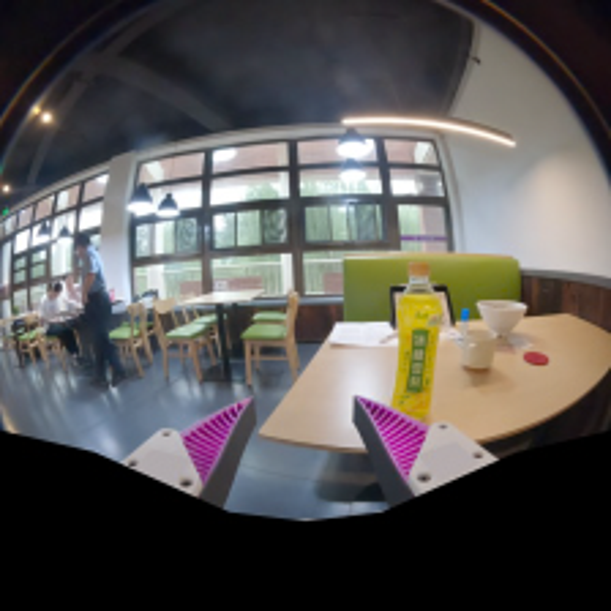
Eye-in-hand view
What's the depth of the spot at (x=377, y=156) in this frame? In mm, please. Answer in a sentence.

The z-distance from the camera to the spot at (x=377, y=156) is 2884 millimeters.

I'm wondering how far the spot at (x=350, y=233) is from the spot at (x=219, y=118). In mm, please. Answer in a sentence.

Taking depth into account, the spot at (x=219, y=118) and the spot at (x=350, y=233) are 2505 millimeters apart.

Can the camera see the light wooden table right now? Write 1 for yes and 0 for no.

1

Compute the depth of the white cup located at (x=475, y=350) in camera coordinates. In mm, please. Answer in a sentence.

Judging by eye, the white cup located at (x=475, y=350) is 395 millimeters from the camera.

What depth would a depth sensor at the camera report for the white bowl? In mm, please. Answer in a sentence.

The distance from the camera to the white bowl is 536 millimeters.

